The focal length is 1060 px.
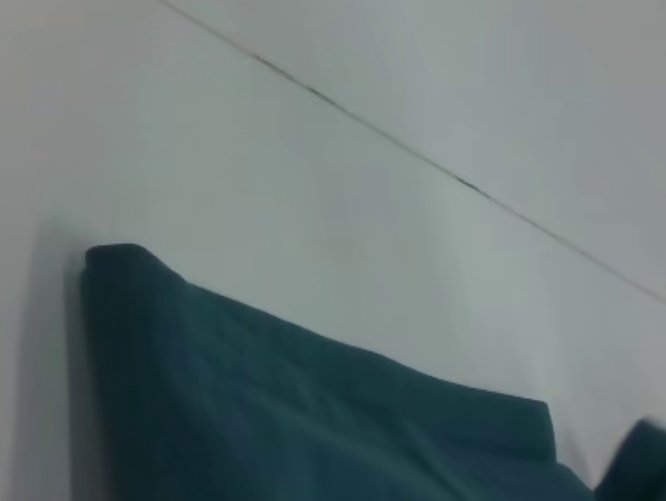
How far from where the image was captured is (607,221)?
0.638 meters

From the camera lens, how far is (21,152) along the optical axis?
0.286 meters

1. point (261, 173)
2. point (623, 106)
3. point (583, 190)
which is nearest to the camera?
point (261, 173)

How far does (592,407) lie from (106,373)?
0.304 metres

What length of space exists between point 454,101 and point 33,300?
314mm

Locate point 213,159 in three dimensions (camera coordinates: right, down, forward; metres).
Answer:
(-0.040, -0.031, 0.355)

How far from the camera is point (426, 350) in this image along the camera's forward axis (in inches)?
16.29

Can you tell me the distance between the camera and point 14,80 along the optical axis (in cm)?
29.5

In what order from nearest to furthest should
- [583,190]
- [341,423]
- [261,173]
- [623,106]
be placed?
[341,423], [261,173], [583,190], [623,106]

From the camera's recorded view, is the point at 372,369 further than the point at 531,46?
No

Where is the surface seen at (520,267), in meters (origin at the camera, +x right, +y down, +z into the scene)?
(0.089, 0.008, 0.515)

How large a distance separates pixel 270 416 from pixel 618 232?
1.336 ft

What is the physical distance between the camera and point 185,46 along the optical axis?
0.369 meters

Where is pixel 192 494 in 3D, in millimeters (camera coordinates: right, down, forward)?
(-34, 59, 251)

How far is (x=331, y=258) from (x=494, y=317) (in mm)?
114

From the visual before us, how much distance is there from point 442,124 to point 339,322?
0.171 metres

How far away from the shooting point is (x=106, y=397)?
0.880 ft

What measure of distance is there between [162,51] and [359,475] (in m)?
0.158

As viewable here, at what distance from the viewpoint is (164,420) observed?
10.26 inches

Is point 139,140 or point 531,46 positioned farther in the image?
point 531,46

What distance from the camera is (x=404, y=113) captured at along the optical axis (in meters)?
0.486

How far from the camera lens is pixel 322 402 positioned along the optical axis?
31.9 centimetres

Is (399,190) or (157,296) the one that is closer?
(157,296)
